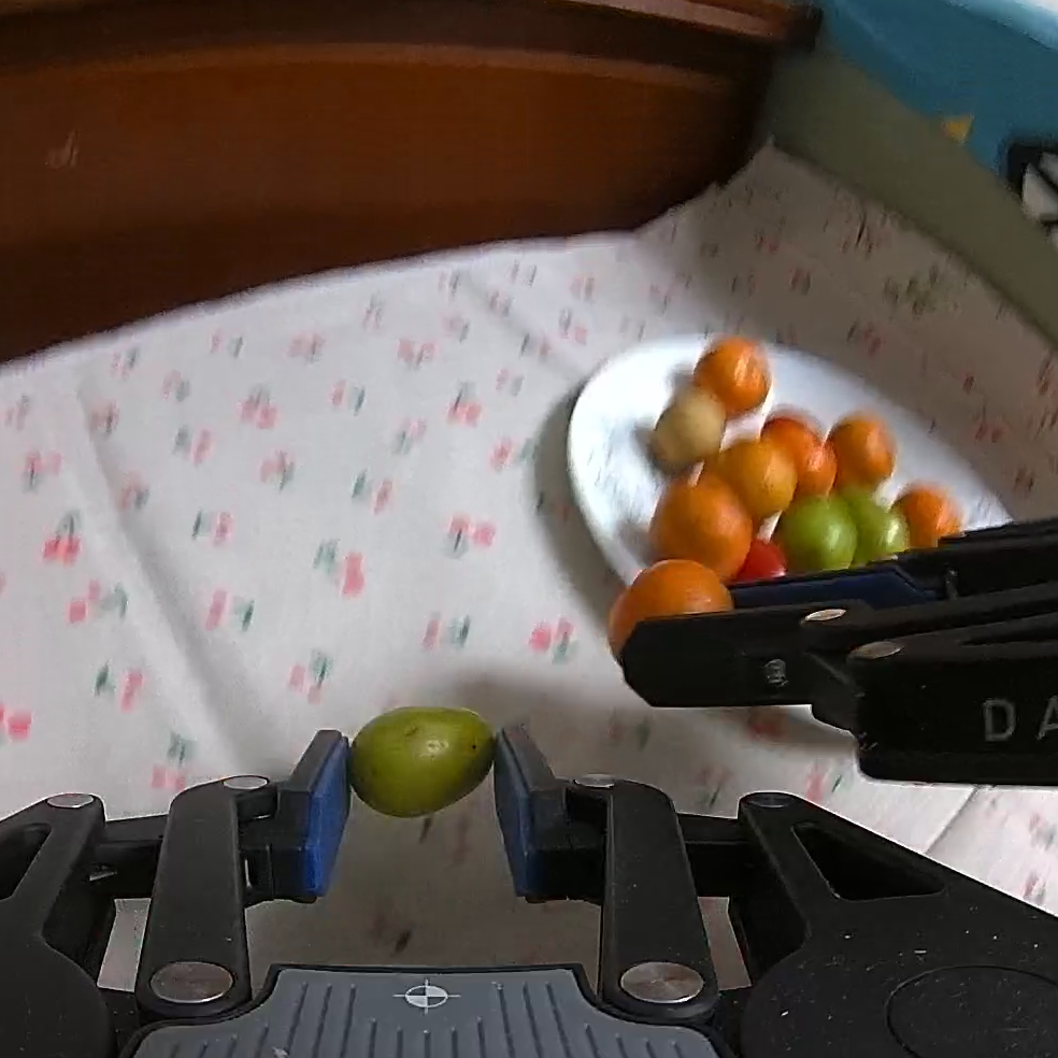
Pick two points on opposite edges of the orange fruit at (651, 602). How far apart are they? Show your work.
True size ≈ 2.7 cm
Endpoints: (607, 620), (717, 576)
Size in the image = √((717 − 607)² + (620 − 576)²) = 118 px
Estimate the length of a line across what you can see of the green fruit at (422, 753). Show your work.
True size ≈ 2.0 cm
Endpoints: (422, 708), (422, 815)
Size in the image = 815 − 708 = 107 px
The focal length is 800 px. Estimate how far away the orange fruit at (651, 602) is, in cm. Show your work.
Depth = focal length × true size / size in the image = 800 × 2.7 / 118 = 18.3 cm
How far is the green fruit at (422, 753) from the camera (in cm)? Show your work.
Depth = focal length × true size / size in the image = 800 × 2.0 / 107 = 15.0 cm
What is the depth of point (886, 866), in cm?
7.5
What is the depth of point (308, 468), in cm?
27.1
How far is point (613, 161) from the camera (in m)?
0.403
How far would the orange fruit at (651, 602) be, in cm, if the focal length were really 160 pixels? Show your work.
Depth = focal length × true size / size in the image = 160 × 2.7 / 118 = 3.7 cm
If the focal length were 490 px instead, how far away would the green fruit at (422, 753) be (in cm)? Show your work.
Depth = focal length × true size / size in the image = 490 × 2.0 / 107 = 9.2 cm
